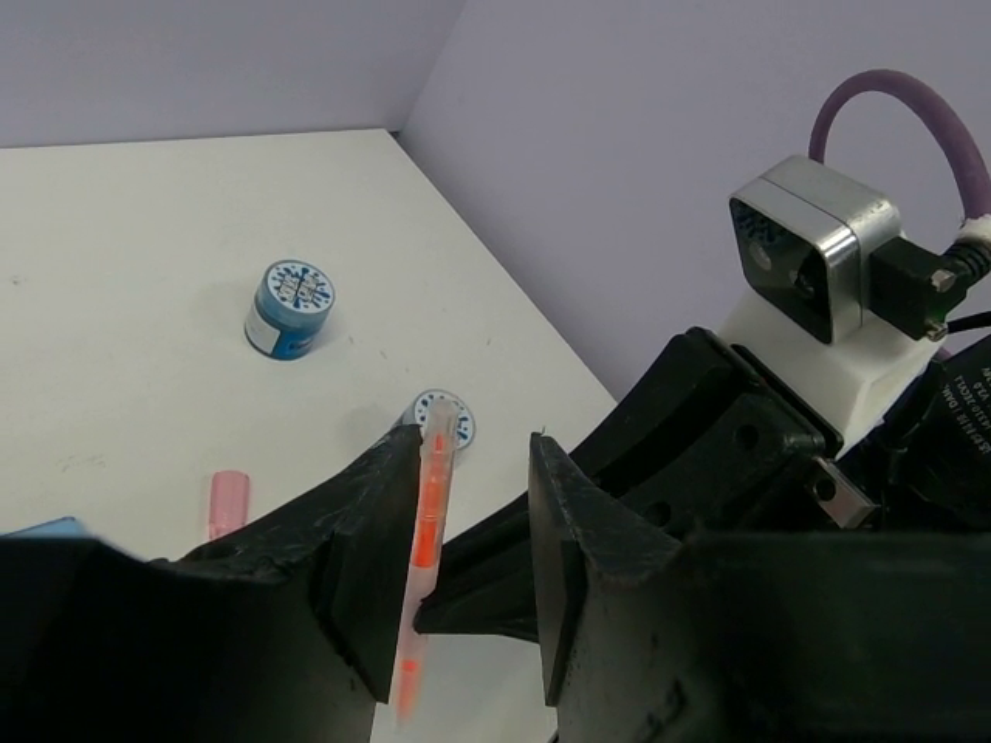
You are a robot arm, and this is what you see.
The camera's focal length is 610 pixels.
Question: How far must the end effector move forward until its tips are level with the pink cap? Answer in centimetres. No need to be exact.
Answer: 15 centimeters

Question: How far left or right of the fingertips is the pink cap? Answer in centimetres. No need to be exact.
Answer: 20 centimeters left

Question: How far should you strafe to line up with the orange pen? Answer in centimetres. No need to be exact.
Answer: 2 centimeters left

Question: Camera distance of the orange pen? Answer in centimetres. No need to be exact.
Answer: 19 centimeters

